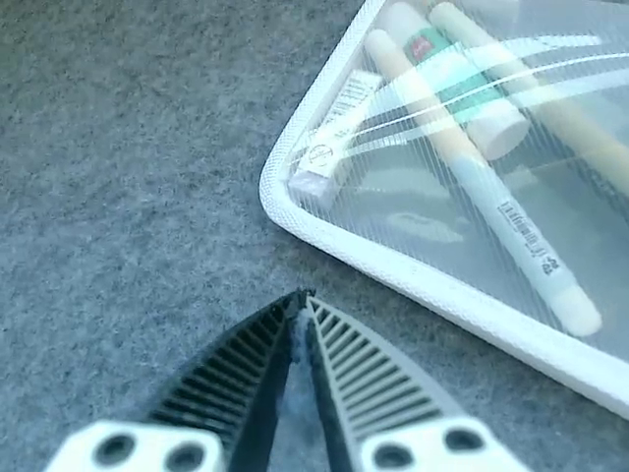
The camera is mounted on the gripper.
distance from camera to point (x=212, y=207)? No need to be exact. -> 0.20 m
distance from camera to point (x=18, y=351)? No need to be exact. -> 0.20 m
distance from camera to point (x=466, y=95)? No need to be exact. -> 0.19 m
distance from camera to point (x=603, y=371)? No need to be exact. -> 0.13 m
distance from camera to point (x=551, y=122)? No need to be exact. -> 0.17 m
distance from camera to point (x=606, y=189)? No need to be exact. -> 0.16 m
